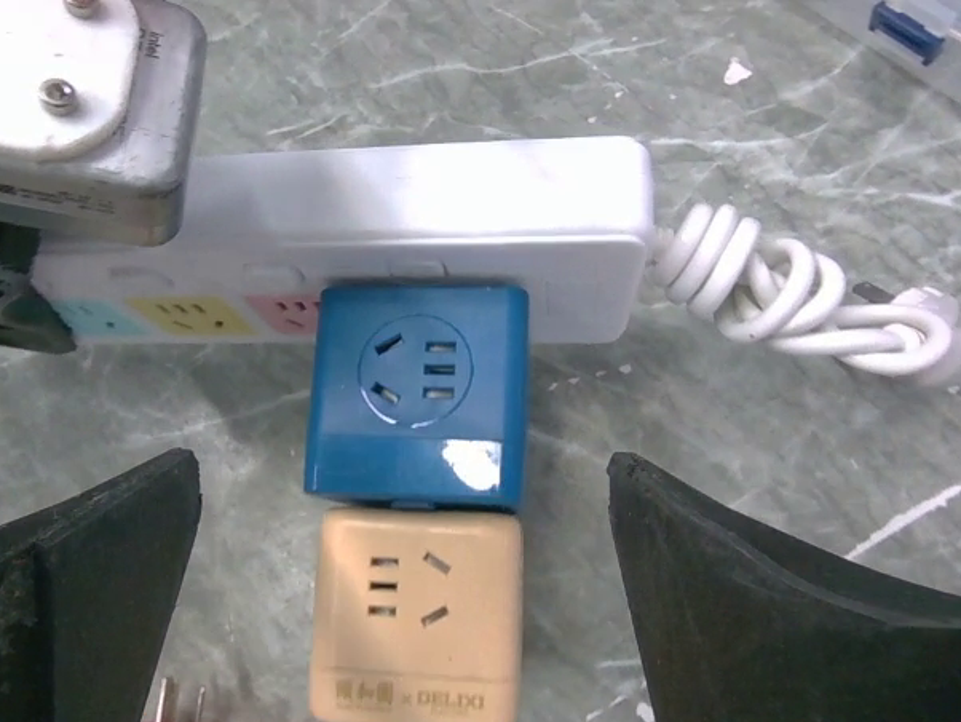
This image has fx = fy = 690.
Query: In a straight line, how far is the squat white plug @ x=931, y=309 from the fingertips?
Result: 183 millimeters
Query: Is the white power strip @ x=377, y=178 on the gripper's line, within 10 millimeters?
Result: no
